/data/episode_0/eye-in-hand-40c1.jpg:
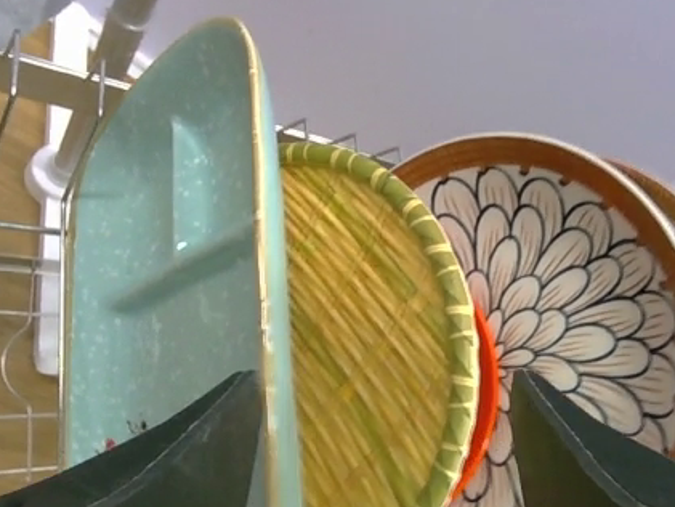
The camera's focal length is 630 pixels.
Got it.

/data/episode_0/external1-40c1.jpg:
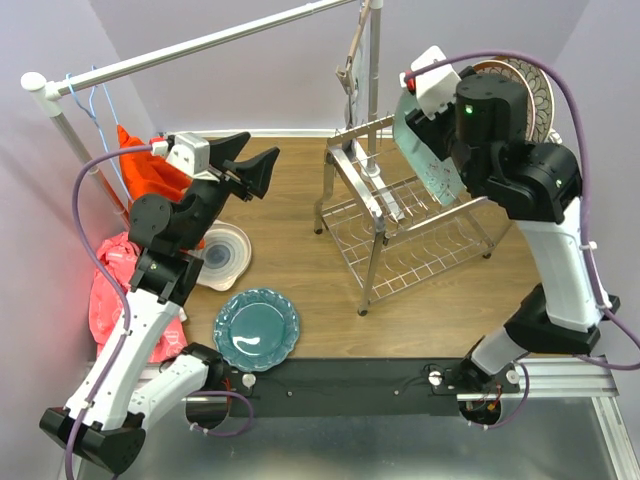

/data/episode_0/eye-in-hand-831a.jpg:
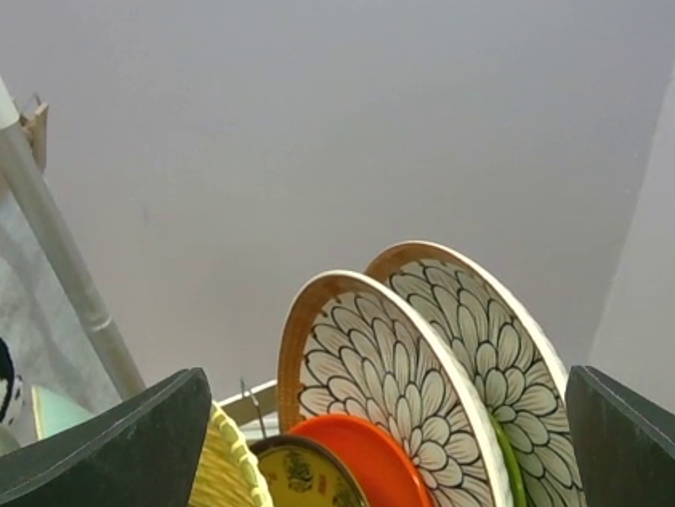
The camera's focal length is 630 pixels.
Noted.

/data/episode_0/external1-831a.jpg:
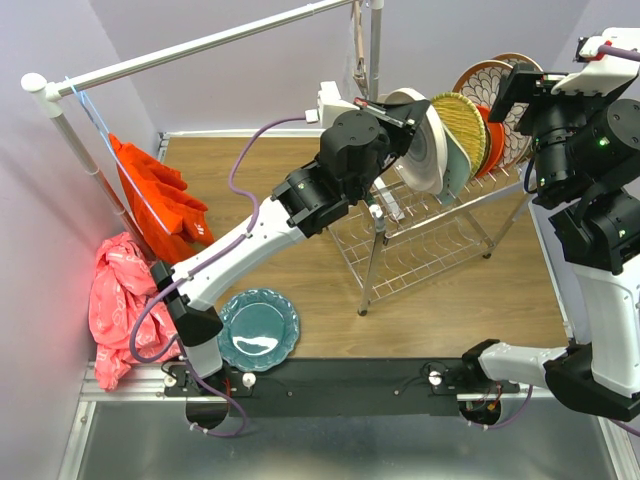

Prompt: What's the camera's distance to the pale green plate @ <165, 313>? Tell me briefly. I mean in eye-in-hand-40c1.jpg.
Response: Estimated at 23.6 cm.

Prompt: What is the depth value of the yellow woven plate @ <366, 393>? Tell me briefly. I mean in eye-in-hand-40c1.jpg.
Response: Somewhere near 22.2 cm.

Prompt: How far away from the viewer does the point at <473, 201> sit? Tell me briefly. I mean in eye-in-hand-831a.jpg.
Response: Approximately 69.0 cm.

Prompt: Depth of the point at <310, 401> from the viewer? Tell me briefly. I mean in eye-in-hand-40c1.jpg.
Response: The depth is 23.9 cm.

